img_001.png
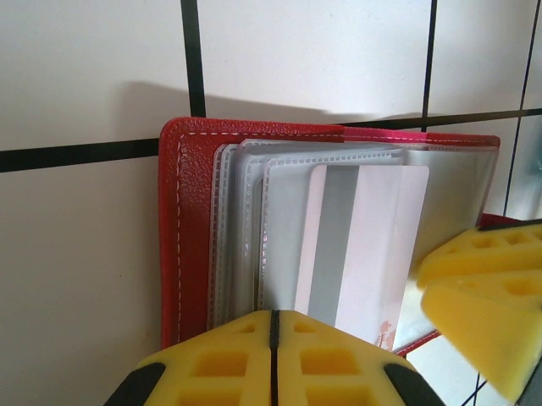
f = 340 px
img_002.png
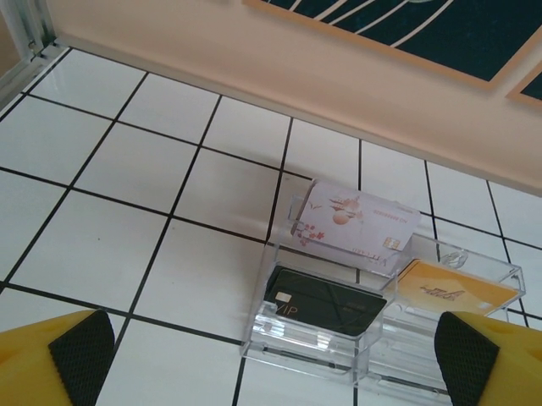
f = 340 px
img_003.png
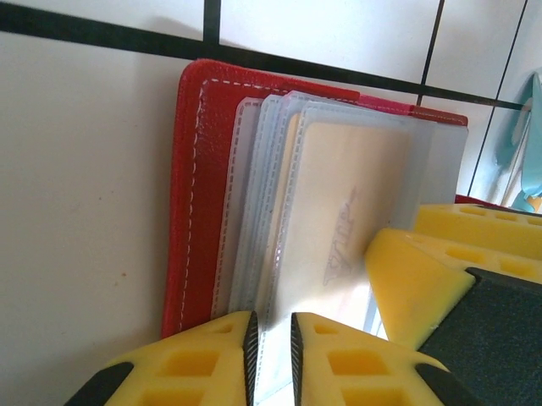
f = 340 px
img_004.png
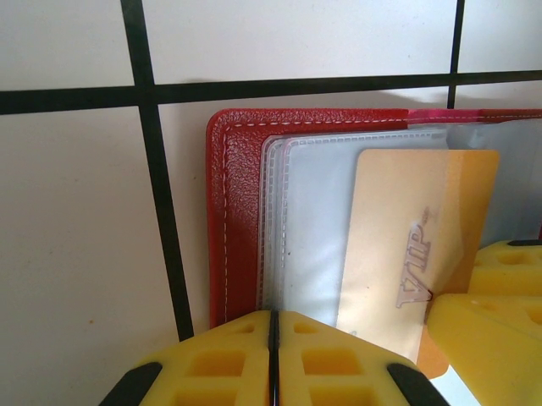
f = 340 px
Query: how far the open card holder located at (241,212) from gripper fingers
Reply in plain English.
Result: Straight-line range from the fingertips to the open card holder located at (241,212): 3.7 centimeters.
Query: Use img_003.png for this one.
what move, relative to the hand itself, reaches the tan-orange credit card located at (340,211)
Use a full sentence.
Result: To touch the tan-orange credit card located at (340,211), the robot must shift its gripper 2.0 centimeters to the right, 2.5 centimeters up and 2.2 centimeters forward.
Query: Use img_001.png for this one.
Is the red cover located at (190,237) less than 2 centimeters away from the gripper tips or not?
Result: no
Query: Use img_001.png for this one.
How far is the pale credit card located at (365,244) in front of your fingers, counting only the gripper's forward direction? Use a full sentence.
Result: The forward distance from the fingertips along the approach axis to the pale credit card located at (365,244) is 2.6 centimeters.
